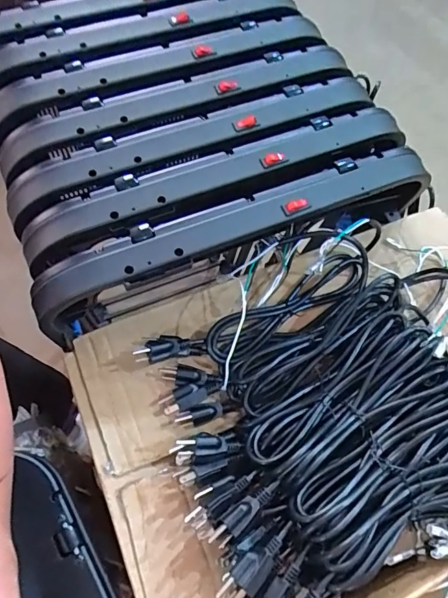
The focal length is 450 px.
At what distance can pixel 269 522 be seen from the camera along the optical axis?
17.08 inches

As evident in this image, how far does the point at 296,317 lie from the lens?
0.555 m

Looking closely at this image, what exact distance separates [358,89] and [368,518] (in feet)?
1.574

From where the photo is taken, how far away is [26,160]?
515 millimetres

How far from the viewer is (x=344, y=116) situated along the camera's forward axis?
1.700 feet

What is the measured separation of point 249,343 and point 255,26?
426 millimetres

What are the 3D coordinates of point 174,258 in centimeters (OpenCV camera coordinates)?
(-4.8, -3.9, 43.1)

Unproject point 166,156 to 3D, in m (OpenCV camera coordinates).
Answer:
(-0.064, -0.158, 0.490)

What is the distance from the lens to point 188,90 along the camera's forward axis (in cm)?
54.0

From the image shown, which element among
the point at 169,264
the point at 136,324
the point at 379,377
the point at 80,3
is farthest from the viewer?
the point at 80,3

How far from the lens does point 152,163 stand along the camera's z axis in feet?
1.588

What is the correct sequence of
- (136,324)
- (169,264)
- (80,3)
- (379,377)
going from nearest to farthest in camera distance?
(169,264) < (379,377) < (136,324) < (80,3)

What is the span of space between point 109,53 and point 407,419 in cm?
55.8

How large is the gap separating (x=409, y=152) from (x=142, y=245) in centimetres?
32.2

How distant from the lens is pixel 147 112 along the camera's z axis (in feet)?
1.697

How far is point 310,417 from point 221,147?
31.1cm

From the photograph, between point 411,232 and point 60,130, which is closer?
point 60,130

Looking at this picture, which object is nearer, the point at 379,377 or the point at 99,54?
the point at 379,377

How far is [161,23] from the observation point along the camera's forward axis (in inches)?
23.44

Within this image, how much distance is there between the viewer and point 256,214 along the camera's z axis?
1.509ft

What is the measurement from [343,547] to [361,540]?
18 mm

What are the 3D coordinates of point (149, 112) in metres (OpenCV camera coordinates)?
(-0.087, -0.219, 0.518)

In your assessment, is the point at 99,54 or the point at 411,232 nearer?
the point at 99,54
